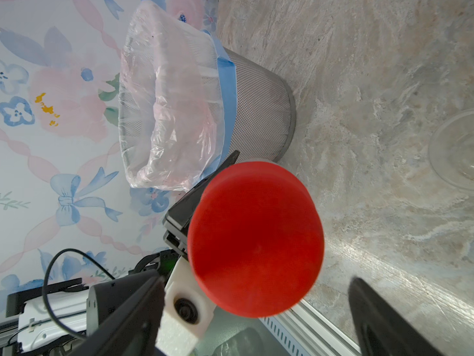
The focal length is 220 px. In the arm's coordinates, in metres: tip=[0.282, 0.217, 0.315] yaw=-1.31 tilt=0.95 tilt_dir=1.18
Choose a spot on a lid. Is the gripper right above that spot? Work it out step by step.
Lid: pixel (254, 239)
Going straight down, the gripper lands at: (261, 288)
Gap right in the picture ~ -0.001 m
Gap up in the picture ~ 0.020 m
Picture right, in the arm's axes = (cos(yaw), sin(yaw)) = (cos(-1.31), sin(-1.31)) = (0.258, -0.966)
Picture up, in the arm's axes = (-sin(yaw), cos(yaw)) = (0.966, 0.258)
Move = gap right * picture right + gap up * picture up = -0.001 * (0.258, -0.966) + 0.020 * (0.966, 0.258) = (0.019, 0.006) m
New position = tip + move = (0.282, 0.217) + (0.019, 0.006) = (0.301, 0.223) m
Length of the move = sqrt(0.019**2 + 0.006**2) = 0.01992 m
Lined up (within 0.02 m)? 0.01992 < 0.02, so yes
